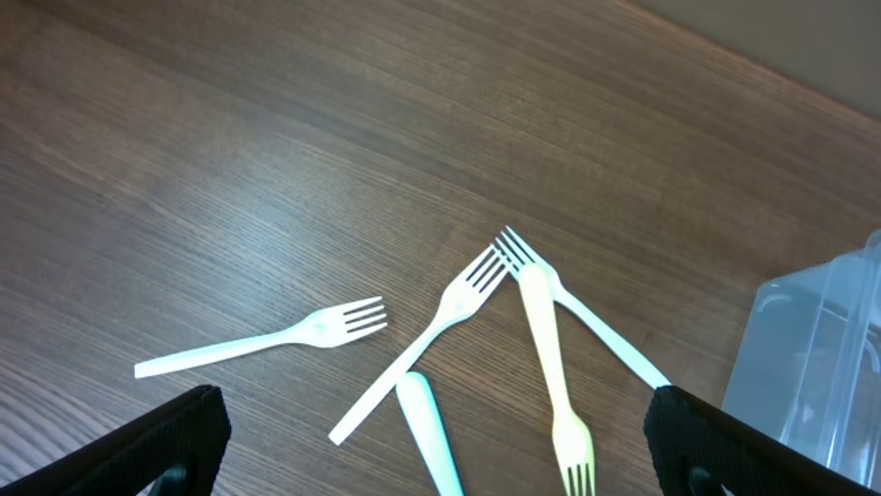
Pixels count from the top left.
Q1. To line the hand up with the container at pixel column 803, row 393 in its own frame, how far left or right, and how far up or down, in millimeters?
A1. right by 215 / down by 120

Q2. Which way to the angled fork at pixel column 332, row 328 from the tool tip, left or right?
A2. left

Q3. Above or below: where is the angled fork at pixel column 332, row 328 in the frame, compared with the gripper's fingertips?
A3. above

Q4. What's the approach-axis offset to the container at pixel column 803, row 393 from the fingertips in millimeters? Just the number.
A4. 127

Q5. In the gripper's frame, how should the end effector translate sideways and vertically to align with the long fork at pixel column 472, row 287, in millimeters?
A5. right by 23 / down by 97

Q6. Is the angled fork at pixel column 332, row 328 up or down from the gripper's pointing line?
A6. down

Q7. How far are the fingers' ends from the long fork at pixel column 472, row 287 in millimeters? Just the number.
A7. 233

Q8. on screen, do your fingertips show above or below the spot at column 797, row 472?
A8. above

